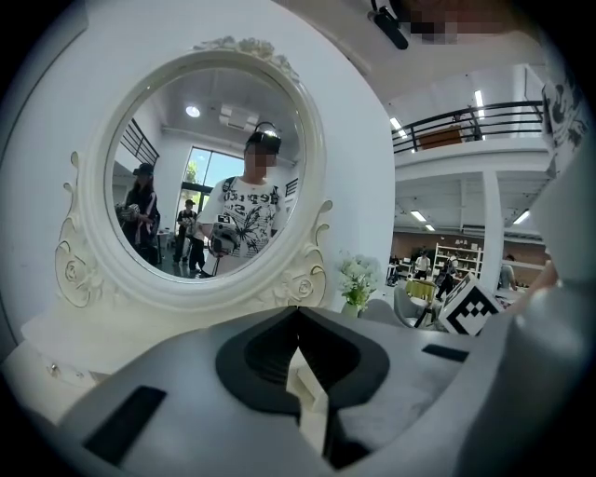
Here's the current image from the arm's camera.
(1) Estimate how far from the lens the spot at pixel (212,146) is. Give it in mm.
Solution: 236mm, roughly.
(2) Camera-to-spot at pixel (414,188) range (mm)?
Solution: Around 2559mm.
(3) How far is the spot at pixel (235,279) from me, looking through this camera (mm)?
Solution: Close to 258mm.
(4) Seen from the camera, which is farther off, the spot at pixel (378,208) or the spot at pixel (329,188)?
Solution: Probably the spot at pixel (378,208).
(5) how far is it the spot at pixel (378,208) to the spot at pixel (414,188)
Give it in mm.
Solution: ~3168mm
